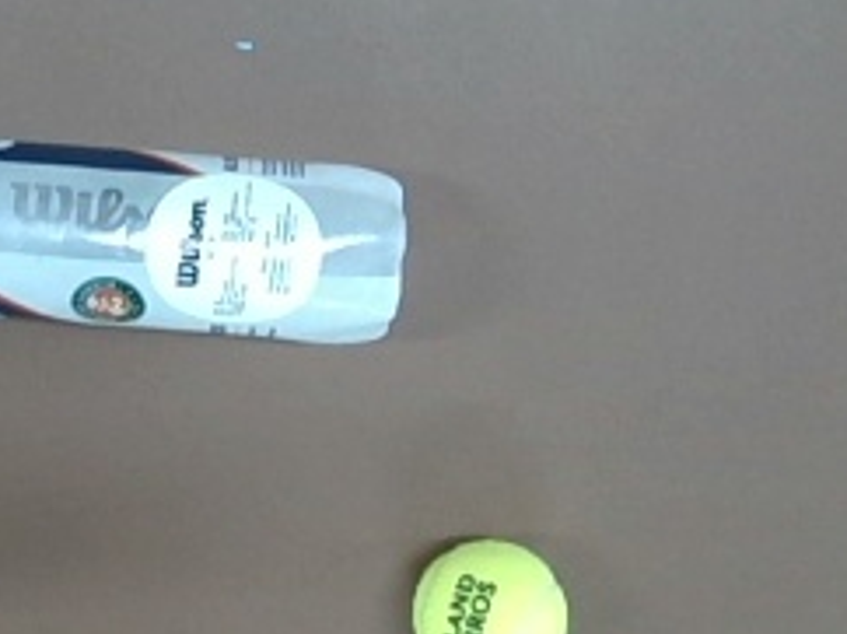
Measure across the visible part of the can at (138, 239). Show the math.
Actual size ≈ 7.1 cm
Endpoints: (132, 328), (145, 154)
Size in pixels = √((145 - 132)² + (328 - 154)²) = 174 px
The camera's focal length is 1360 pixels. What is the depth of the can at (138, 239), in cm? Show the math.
Distance from the camera = focal length · actual size / size in pixels = 1360 · 7.1 / 174 = 55.5 cm
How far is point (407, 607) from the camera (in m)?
0.65
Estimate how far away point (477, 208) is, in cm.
60.5
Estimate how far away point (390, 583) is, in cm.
64.3
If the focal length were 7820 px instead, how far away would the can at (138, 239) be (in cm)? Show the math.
Distance from the camera = focal length · actual size / size in pixels = 7820 · 7.1 / 174 = 319.1 cm
